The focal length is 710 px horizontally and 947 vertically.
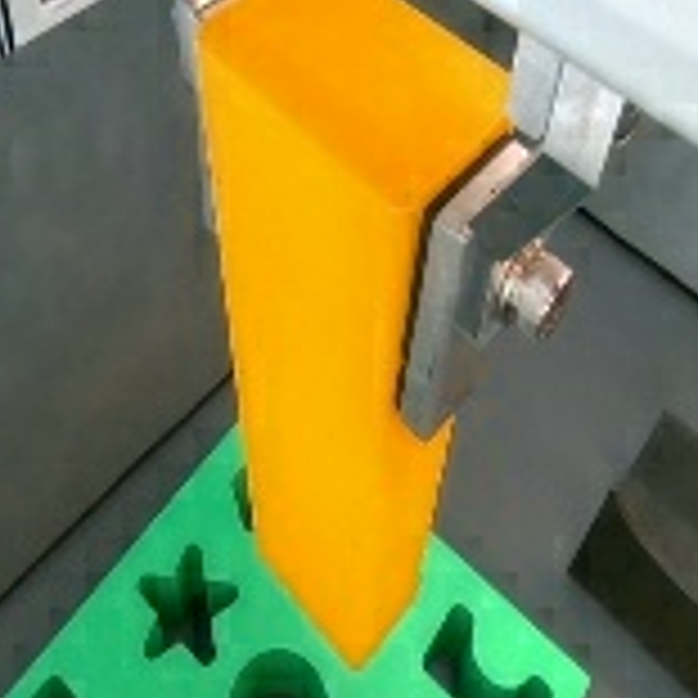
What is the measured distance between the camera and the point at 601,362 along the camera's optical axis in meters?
0.56

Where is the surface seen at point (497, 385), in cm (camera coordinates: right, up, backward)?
(11.0, -2.1, -53.8)

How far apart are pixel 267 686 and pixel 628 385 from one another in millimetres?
325

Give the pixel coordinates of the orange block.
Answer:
[326,281]

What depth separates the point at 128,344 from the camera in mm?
467

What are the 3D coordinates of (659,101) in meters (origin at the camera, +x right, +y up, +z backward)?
(0.031, 0.019, -0.076)

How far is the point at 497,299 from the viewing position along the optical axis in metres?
0.12

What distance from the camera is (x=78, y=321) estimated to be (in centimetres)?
44.5

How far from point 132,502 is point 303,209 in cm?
37.0

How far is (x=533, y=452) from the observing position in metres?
0.51

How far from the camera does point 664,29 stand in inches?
2.84

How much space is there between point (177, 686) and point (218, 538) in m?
0.07

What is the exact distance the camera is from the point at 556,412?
20.91 inches

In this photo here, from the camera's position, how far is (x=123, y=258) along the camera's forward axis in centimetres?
46.5

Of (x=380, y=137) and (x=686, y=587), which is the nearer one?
(x=380, y=137)

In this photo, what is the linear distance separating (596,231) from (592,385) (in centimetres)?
13.3

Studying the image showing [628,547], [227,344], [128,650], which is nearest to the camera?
[128,650]

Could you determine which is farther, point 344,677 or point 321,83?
point 344,677
